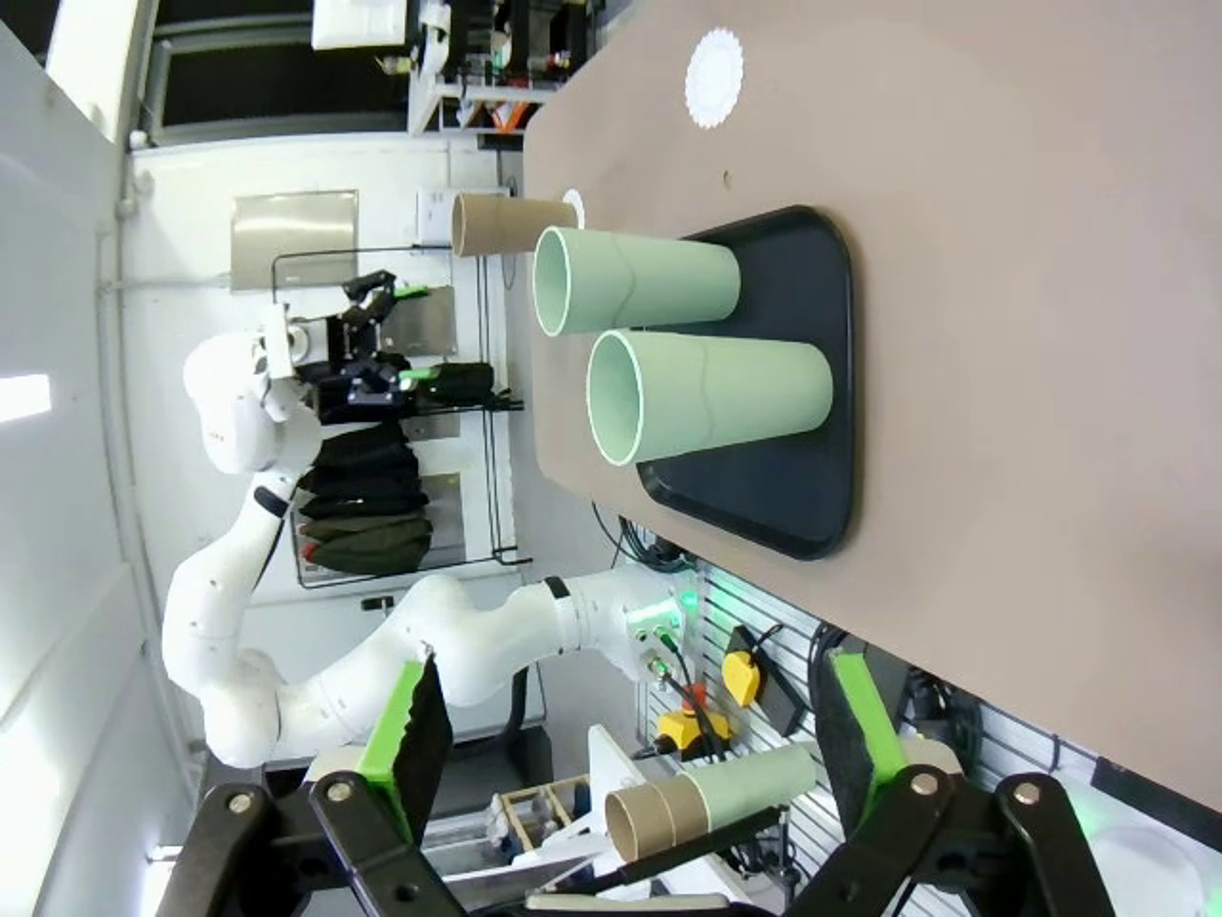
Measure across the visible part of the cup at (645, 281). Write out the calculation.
Actual size ≈ 17.3 cm
Edges: (533, 281), (739, 281)
Apparent size = 739 − 533 = 206 px
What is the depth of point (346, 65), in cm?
363.4
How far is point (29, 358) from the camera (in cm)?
236.4
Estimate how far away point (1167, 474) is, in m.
0.254
